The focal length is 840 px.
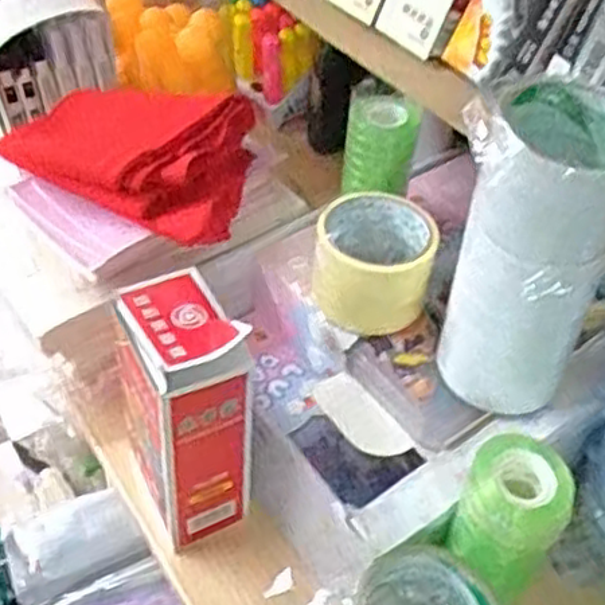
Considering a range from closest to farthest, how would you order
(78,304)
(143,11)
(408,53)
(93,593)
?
(78,304) → (408,53) → (93,593) → (143,11)

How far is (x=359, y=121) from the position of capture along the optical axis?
0.649m

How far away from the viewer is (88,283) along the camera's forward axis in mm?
652

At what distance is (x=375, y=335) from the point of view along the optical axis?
648 millimetres

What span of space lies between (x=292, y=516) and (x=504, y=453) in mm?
160

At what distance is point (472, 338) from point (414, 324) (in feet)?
0.226

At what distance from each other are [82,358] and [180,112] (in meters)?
0.219

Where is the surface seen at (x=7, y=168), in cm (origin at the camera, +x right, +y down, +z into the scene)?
(-26.1, -11.8, 72.4)

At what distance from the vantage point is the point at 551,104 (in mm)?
508

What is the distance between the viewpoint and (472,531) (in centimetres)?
51.5

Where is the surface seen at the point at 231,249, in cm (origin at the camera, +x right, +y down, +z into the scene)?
(-6.0, -4.5, 70.5)

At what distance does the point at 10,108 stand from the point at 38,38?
0.279 feet

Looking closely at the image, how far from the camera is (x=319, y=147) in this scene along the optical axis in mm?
980

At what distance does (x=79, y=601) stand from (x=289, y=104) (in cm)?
57.5

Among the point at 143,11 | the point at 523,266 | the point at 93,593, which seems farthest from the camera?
the point at 143,11

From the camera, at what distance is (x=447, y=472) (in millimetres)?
568

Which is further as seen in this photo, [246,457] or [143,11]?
[143,11]

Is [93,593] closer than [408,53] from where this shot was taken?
No

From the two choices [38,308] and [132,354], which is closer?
[132,354]

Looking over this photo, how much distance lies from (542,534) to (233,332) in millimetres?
209

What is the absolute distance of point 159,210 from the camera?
649 mm

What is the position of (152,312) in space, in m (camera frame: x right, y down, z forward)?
(-0.095, 0.006, 0.532)

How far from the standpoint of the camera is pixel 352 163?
0.667m
